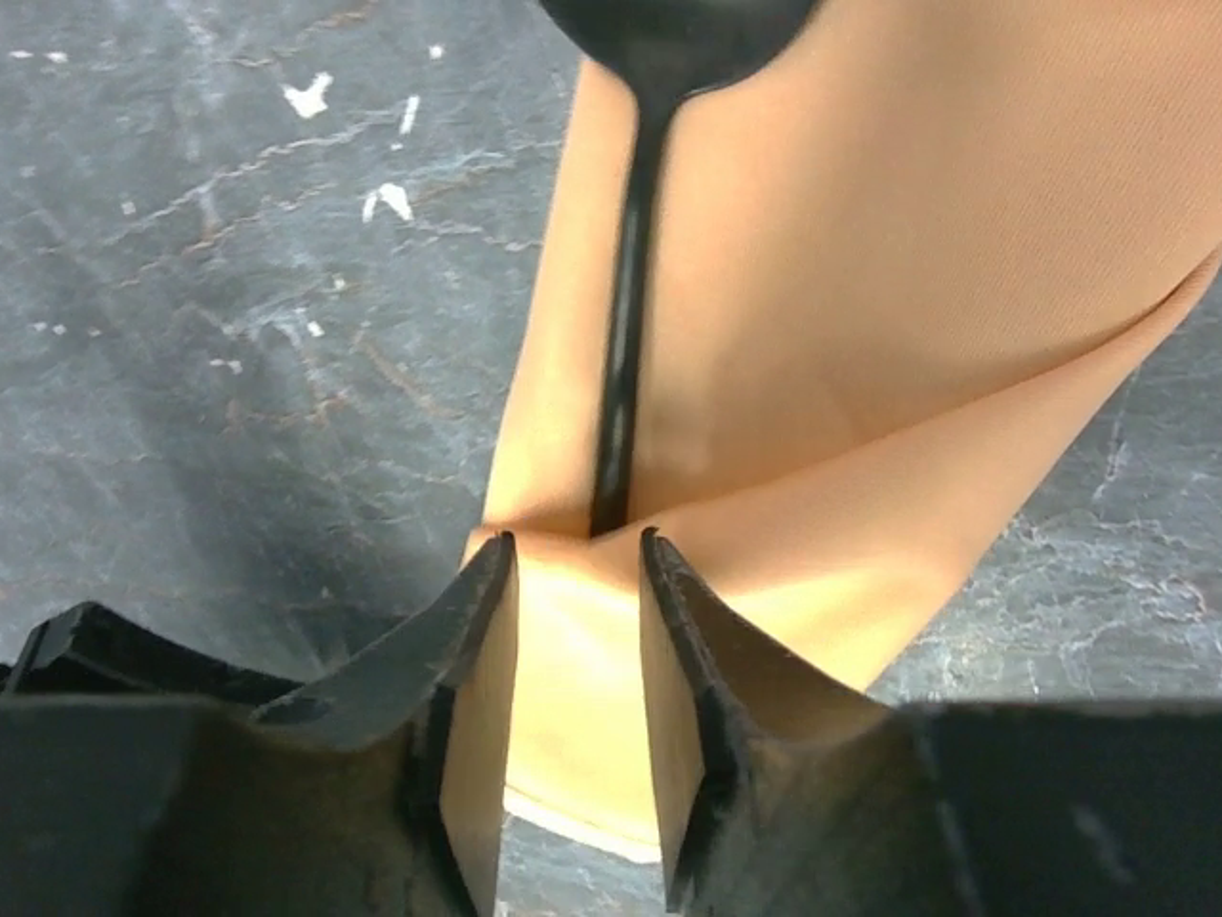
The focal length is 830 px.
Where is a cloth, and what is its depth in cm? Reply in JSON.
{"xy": [959, 195], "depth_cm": 11.9}
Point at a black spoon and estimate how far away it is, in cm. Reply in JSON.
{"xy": [678, 46], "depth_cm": 12.6}
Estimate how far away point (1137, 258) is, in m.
0.112
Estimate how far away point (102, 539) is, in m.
0.278
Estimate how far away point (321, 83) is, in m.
0.158
